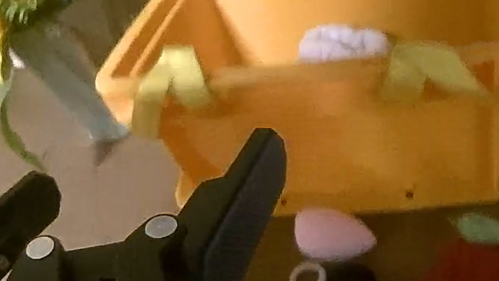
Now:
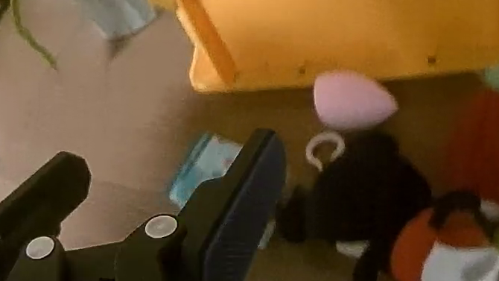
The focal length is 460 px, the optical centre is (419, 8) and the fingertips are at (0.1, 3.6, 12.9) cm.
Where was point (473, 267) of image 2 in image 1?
out of view
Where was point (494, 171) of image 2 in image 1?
out of view
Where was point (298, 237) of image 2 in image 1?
out of view
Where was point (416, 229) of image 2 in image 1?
out of view
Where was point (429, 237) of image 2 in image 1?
out of view
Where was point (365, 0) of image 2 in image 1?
[341, 145]
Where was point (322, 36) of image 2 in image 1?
[302, 173]
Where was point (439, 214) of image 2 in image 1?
out of view
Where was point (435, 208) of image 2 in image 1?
out of view
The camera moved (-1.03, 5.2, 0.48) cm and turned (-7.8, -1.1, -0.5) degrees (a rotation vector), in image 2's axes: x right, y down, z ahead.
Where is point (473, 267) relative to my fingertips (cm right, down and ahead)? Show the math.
In image 1: out of view, so can't triangulate
Depth ≈ 16.4 cm
Right of the camera ≈ 2.2 cm
Down from the camera ≈ 10.5 cm
Offset = (right, down, depth) - fingertips = (2.2, 10.5, 16.4) - (0.1, 3.6, 12.9) = (2.1, 6.9, 3.5) cm
Between the fingers? no
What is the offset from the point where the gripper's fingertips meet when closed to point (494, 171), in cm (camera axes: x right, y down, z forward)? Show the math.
In image 1: out of view, so can't triangulate
Depth ≈ 22.0 cm
Right of the camera ≈ 3.8 cm
Down from the camera ≈ 8.3 cm
Offset = (right, down, depth) - fingertips = (3.8, 8.3, 22.0) - (0.1, 3.6, 12.9) = (3.7, 4.7, 9.1) cm
Between the fingers? no
